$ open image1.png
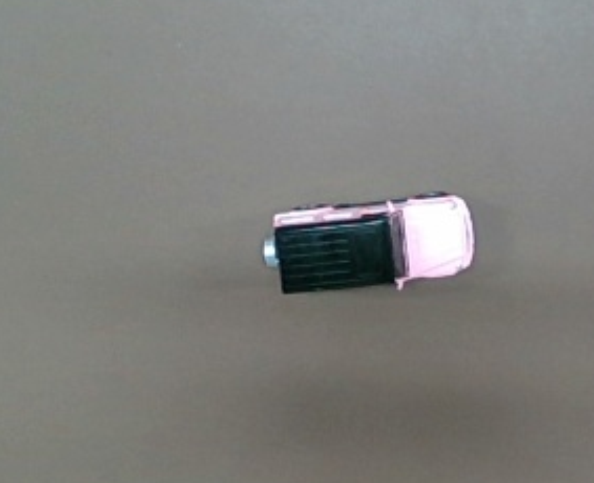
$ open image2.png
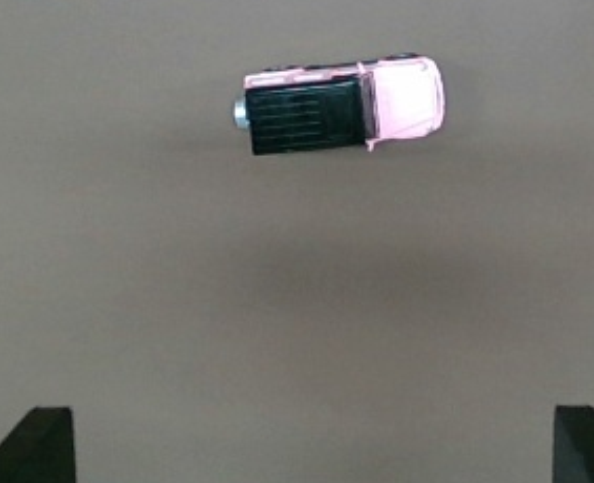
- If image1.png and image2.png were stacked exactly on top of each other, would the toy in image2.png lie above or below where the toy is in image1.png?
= above
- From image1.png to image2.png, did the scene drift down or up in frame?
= up
